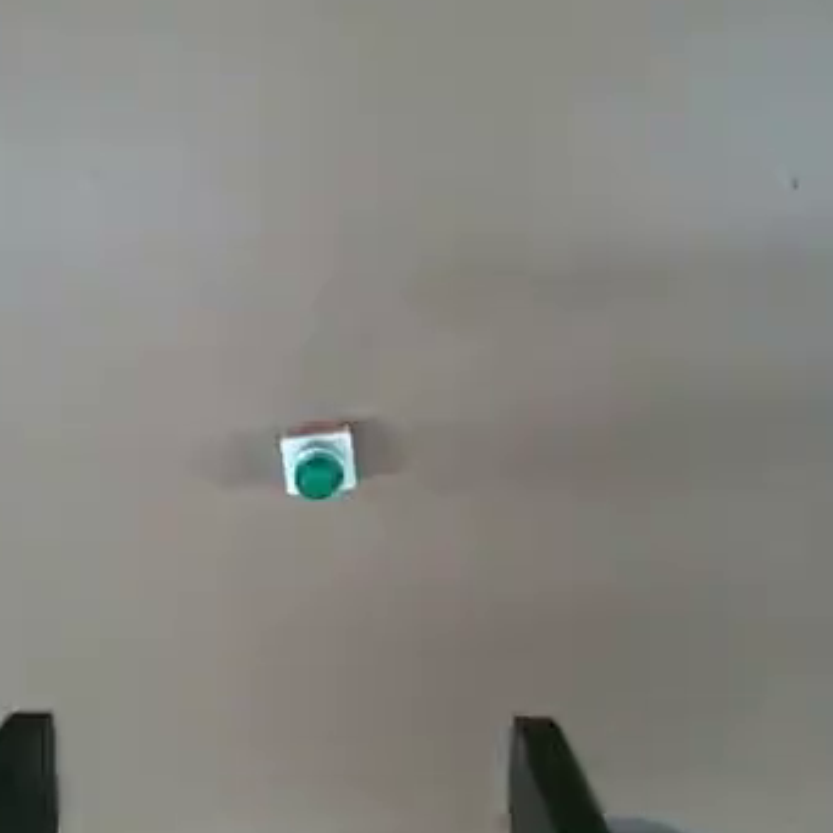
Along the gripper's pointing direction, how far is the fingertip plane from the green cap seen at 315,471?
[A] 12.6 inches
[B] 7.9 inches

[A]

